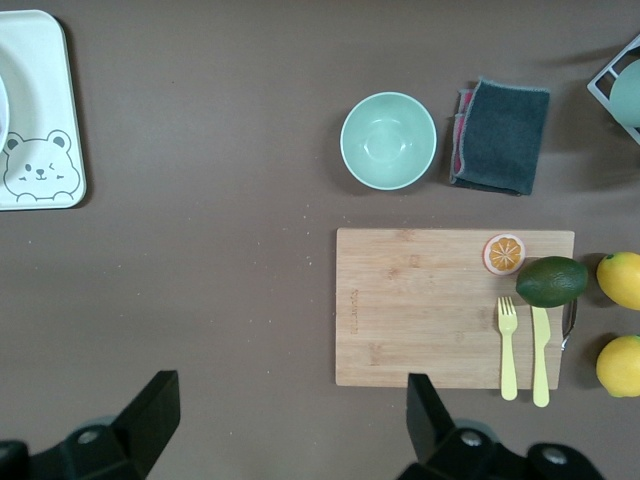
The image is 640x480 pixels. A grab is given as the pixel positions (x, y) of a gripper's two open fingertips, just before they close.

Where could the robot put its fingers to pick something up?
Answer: [[525, 306], [573, 255]]

